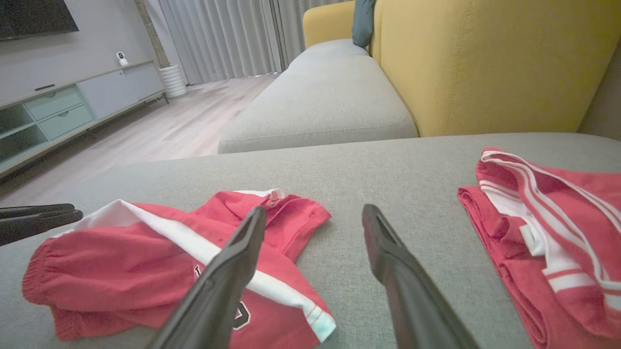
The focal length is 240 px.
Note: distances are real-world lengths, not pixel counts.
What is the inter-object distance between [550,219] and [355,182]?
190 millimetres

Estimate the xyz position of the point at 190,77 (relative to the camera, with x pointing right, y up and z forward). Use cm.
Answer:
(-190.0, 185.5, 373.9)

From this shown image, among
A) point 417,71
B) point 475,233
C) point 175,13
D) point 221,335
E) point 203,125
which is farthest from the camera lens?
point 175,13

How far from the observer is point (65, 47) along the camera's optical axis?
2027 millimetres

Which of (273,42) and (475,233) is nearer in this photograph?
(475,233)

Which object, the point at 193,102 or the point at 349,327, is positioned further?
the point at 193,102

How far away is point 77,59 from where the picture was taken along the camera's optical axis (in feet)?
7.026

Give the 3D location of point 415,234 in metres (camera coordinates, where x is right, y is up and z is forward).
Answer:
(0.102, -0.040, 0.233)

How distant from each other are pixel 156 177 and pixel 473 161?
0.525 m

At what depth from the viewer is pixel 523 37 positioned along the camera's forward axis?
0.392 meters

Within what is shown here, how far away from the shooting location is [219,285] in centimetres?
6.9

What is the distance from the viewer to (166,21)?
10.837ft

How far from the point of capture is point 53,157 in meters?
1.899

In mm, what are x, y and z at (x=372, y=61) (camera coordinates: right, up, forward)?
(323, 695, 1237)

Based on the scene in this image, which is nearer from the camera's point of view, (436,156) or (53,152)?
(436,156)

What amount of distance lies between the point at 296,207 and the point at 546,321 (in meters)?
0.217

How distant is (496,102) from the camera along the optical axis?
46.0 centimetres

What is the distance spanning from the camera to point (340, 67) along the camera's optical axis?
1121mm

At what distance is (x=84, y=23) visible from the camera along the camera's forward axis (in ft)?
7.171

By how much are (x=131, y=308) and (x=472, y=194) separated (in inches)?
13.06

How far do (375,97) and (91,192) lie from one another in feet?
2.371

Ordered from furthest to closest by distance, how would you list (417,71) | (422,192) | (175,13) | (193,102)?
(175,13) > (193,102) > (417,71) > (422,192)

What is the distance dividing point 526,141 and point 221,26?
4024mm
